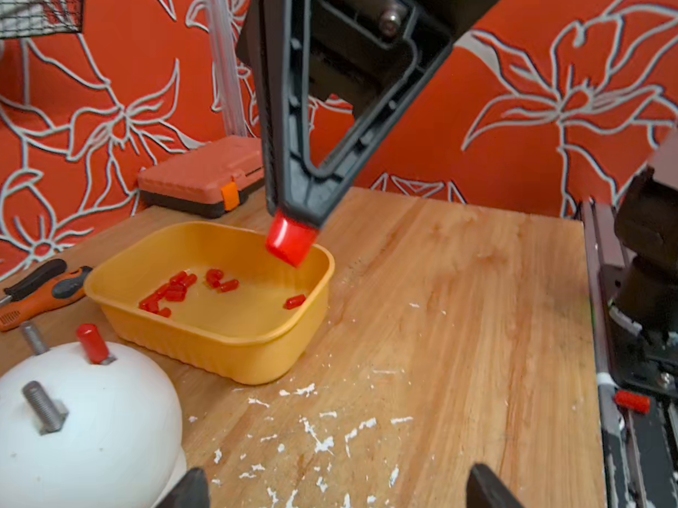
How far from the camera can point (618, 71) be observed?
1.859 feet

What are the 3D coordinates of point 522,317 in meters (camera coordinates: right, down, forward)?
(0.199, 0.065, 0.405)

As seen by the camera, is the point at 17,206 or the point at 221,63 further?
the point at 221,63

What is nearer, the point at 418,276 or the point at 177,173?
the point at 418,276

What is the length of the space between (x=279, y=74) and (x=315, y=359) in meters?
0.290

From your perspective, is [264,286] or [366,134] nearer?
[366,134]

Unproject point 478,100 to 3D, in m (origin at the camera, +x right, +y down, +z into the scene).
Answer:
(0.240, -0.246, 0.661)

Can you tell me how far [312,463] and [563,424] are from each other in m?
0.204

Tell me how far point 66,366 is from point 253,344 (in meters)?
0.126

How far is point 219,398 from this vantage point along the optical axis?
0.329 meters

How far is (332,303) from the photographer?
1.429 ft

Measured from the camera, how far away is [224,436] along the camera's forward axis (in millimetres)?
298

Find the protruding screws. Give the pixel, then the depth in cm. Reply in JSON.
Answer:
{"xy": [39, 403], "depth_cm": 17.8}

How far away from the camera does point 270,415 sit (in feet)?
1.025

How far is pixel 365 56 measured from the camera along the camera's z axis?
0.149 m

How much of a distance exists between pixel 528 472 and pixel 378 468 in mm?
108

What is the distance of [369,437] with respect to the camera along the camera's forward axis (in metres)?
0.293

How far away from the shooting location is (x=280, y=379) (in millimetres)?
346
